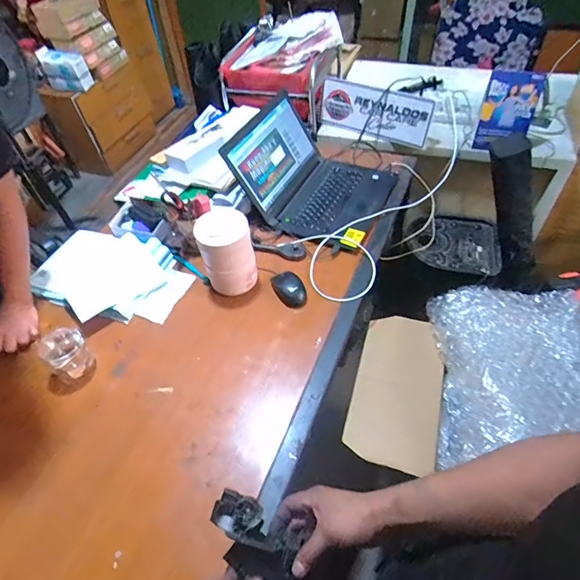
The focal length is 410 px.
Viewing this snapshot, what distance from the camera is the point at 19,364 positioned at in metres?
0.884

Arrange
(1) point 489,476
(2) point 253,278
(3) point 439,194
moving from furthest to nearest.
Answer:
(3) point 439,194 → (2) point 253,278 → (1) point 489,476

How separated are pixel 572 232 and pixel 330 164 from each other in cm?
100.8

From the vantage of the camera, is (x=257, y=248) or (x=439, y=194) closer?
(x=257, y=248)

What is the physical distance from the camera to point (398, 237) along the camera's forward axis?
56.29 inches

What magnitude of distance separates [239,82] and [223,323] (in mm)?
898

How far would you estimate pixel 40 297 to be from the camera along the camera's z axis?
1.008m

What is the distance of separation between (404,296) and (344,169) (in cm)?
56.1

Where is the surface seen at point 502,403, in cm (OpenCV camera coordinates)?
(40.0, 21.4, 76.8)

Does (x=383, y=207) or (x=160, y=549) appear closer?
(x=160, y=549)

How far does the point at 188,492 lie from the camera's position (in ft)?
2.254

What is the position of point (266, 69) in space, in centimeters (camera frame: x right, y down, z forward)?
(-8.0, -74.2, 137.1)

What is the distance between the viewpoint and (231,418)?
76.9cm

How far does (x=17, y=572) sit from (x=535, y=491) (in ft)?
2.444

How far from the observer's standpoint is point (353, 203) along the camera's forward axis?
45.01 inches

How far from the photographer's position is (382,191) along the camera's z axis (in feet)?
3.856

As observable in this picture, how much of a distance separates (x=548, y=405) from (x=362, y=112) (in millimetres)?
1054

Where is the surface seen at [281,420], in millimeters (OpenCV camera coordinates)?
(-16, 244, 763)

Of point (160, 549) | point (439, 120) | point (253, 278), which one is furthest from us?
point (439, 120)

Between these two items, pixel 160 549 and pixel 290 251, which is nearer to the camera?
pixel 160 549

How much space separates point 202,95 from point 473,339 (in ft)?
4.306

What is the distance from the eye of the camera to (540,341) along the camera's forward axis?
0.884m

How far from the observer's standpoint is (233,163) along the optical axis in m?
1.044
